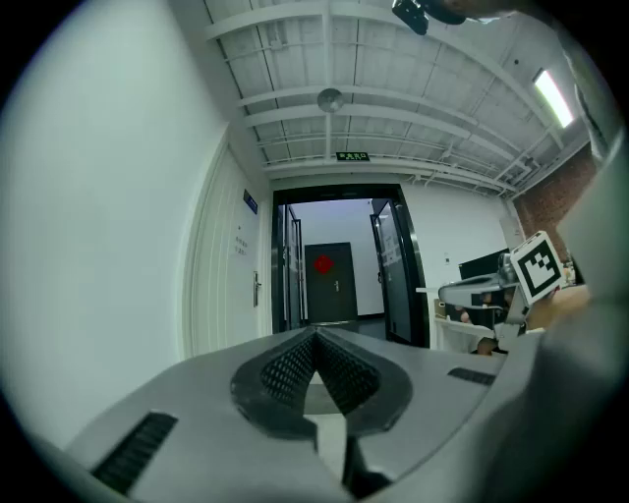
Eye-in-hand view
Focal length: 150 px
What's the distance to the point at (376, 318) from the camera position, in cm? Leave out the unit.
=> 393.0
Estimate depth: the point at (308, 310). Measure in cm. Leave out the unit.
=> 414.2
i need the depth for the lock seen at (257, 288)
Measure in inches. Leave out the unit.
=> 53.7
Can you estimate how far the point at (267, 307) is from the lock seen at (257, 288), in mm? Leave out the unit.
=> 259
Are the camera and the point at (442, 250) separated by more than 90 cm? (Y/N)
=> Y
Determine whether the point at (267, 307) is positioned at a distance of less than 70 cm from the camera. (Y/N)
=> N
